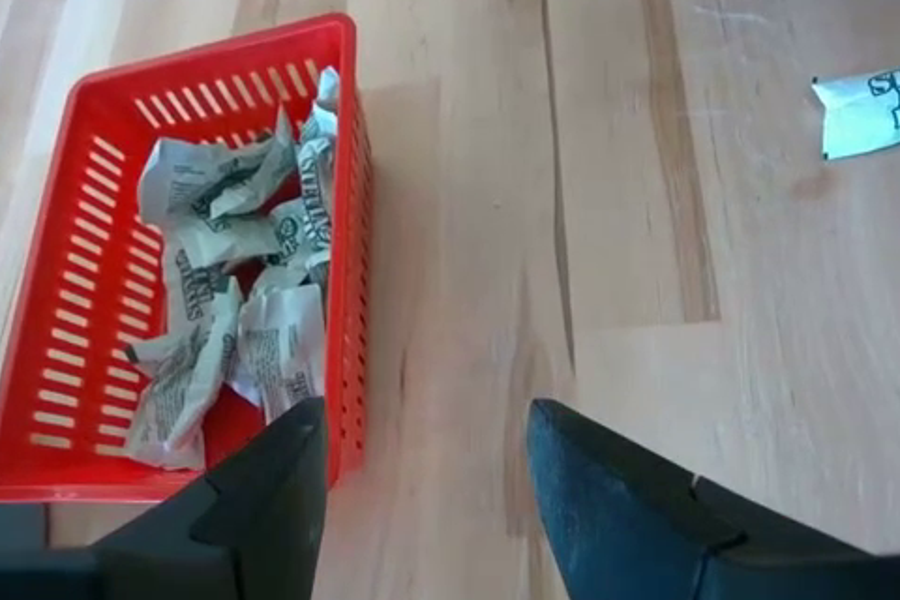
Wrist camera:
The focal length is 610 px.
The hand-frame displacement from the fingertips to the wrapper is 14.4cm right, 5.4cm up and 9.3cm forward.
